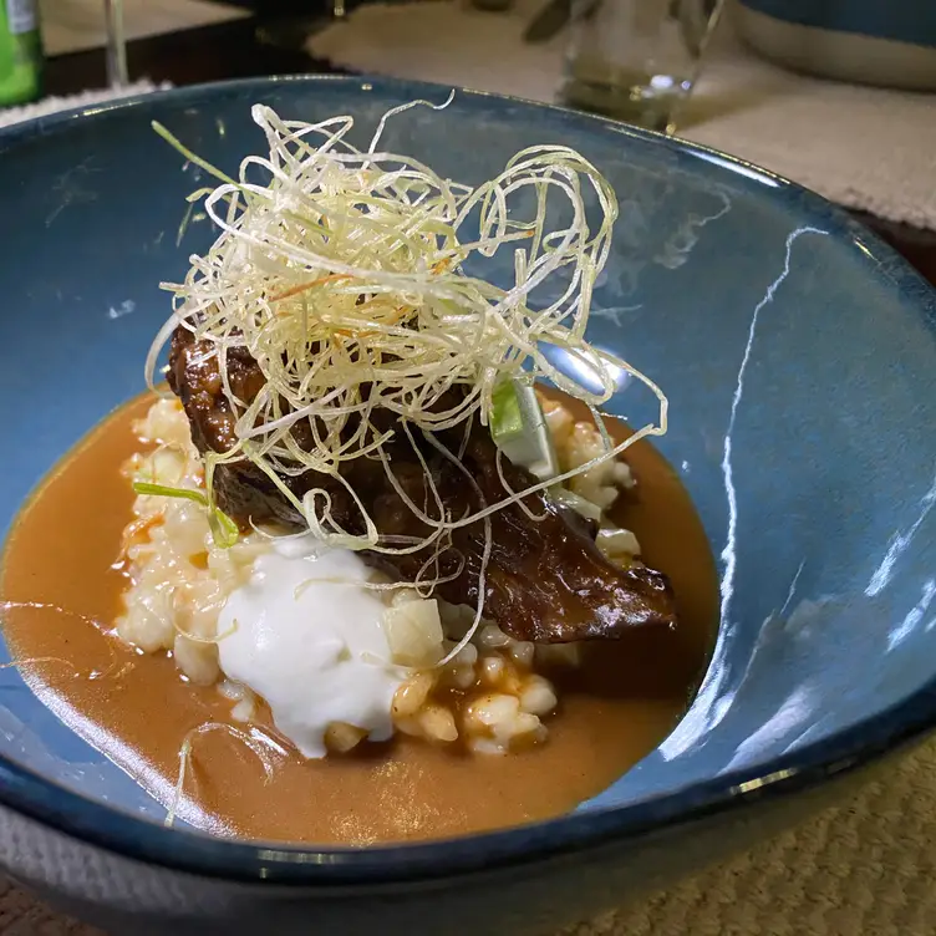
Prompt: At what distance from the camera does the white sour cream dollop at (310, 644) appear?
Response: Approx. 26.5cm

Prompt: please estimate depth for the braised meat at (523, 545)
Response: Approx. 27.6cm

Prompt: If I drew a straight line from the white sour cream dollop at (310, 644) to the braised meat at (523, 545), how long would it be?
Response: Approx. 4.2cm

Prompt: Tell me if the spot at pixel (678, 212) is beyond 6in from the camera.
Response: Yes

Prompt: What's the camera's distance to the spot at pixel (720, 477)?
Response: Approx. 31.8cm

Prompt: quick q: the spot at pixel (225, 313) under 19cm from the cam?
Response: No

